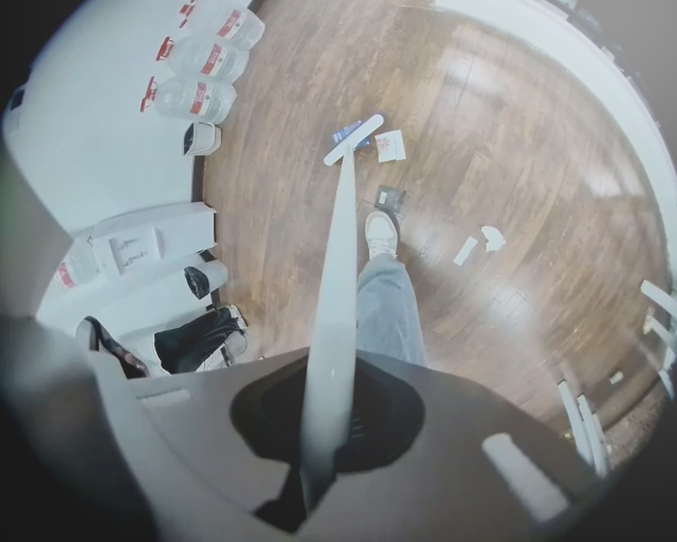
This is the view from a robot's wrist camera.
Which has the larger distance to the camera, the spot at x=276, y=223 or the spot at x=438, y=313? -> spot at x=276, y=223
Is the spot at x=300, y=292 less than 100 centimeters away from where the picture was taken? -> Yes.
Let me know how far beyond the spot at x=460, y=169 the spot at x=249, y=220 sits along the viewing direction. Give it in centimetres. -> 47.9
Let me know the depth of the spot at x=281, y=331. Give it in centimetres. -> 110.6
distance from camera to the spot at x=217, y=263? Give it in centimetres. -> 114.7
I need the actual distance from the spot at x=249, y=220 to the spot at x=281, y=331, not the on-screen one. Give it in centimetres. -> 80.3
